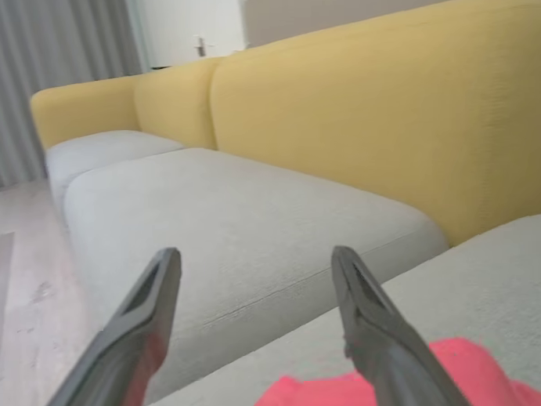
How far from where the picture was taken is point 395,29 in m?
0.76

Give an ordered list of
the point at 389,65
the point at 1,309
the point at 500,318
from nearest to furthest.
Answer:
the point at 500,318 < the point at 389,65 < the point at 1,309

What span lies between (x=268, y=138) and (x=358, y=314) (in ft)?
3.73

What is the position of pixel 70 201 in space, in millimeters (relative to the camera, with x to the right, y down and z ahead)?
(-600, -6, 1121)

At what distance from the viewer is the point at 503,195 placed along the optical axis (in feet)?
2.19

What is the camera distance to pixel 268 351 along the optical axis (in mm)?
339

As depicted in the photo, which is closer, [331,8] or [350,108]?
[350,108]

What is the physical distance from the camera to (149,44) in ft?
9.51

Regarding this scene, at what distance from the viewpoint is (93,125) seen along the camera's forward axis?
2391 mm

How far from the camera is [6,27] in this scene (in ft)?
8.99

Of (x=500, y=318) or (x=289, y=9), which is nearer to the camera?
(x=500, y=318)

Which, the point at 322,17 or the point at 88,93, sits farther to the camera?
the point at 88,93

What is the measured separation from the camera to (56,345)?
95.9 cm

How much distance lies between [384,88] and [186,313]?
1.881 ft

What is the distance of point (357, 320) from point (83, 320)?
116.0cm

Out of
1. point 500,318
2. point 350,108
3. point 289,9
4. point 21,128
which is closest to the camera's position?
point 500,318

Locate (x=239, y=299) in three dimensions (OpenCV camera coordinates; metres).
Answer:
(-0.040, 0.125, 0.486)

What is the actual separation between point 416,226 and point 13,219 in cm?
219.8

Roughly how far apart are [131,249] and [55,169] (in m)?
1.24

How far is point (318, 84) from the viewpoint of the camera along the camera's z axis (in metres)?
0.94

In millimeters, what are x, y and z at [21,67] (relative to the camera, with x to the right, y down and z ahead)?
(-1872, -1026, 2829)

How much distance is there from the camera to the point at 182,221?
2.240 ft

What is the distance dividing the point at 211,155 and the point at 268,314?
86.7cm
